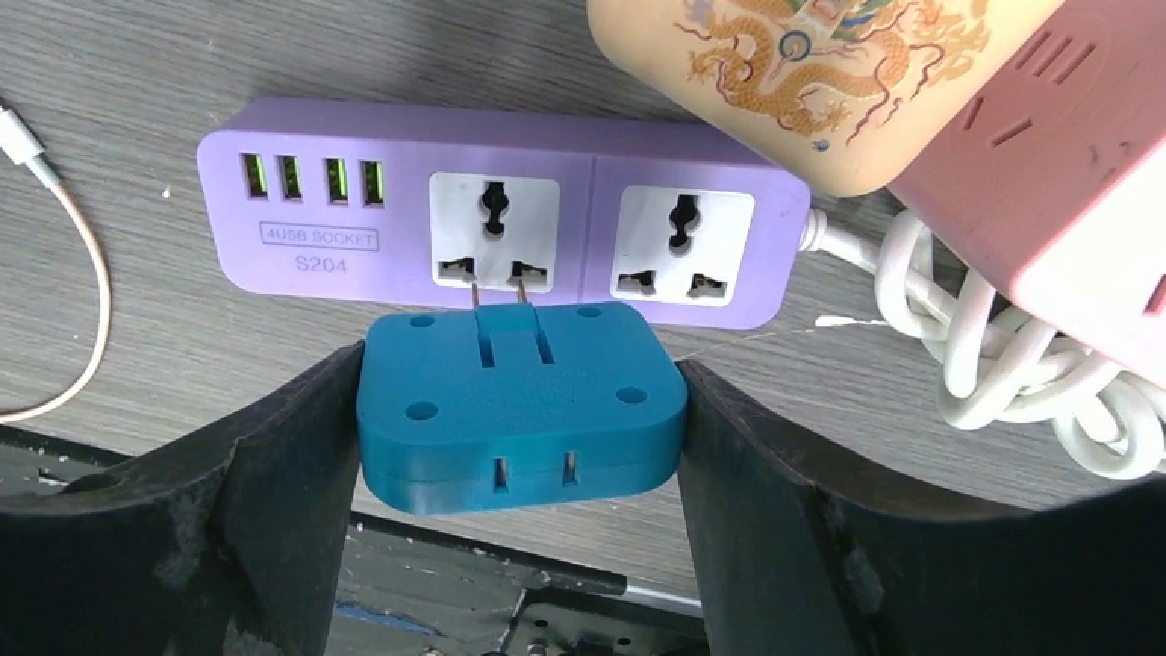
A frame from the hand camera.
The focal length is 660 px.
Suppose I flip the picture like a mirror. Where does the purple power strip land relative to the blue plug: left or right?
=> right
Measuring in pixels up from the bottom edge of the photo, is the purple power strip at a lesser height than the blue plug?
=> no
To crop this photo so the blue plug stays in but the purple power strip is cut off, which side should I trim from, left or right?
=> left
